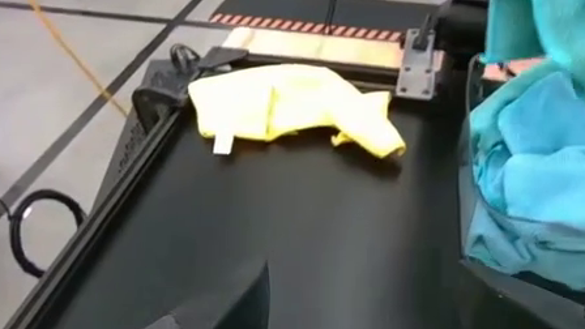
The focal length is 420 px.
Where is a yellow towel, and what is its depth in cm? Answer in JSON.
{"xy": [297, 105], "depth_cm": 54.8}
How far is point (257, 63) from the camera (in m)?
0.645
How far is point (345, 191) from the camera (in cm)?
49.0
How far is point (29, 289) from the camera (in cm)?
138.5
